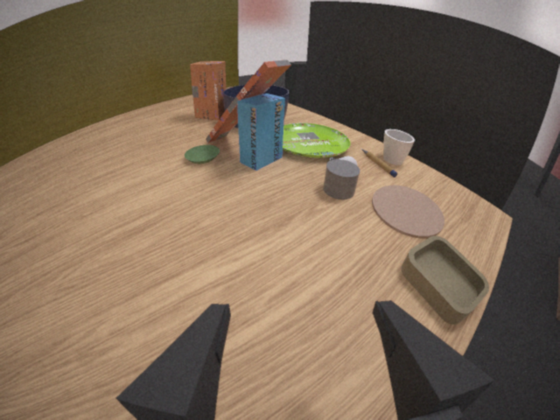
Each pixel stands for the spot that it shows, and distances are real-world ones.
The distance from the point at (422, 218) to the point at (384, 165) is 12 centimetres.
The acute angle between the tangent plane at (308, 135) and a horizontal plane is 1 degree.
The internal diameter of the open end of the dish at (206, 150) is 6 centimetres.
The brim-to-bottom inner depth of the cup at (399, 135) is 4 centimetres.
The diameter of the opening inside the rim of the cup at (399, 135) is 5 centimetres.
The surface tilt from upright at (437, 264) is 90 degrees.
